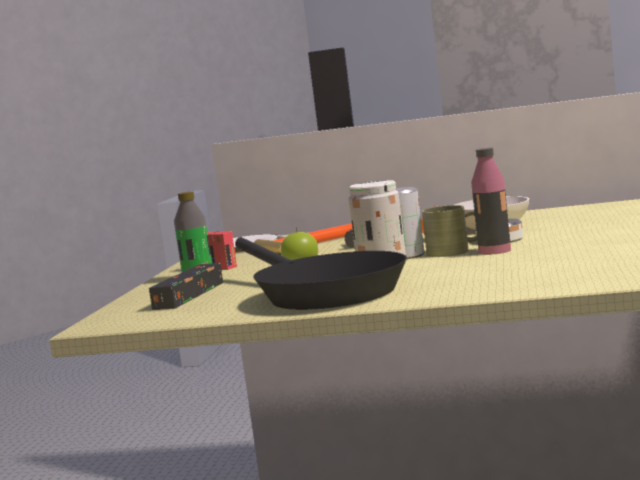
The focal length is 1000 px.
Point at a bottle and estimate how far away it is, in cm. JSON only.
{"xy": [490, 205], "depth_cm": 169.1}
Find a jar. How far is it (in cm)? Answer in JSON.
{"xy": [376, 217], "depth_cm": 167.8}
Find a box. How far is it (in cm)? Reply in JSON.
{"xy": [185, 286], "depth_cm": 162.9}
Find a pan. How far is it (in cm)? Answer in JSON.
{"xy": [325, 271], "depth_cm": 164.3}
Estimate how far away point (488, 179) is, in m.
1.686
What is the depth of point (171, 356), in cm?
428.7
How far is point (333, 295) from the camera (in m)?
1.437
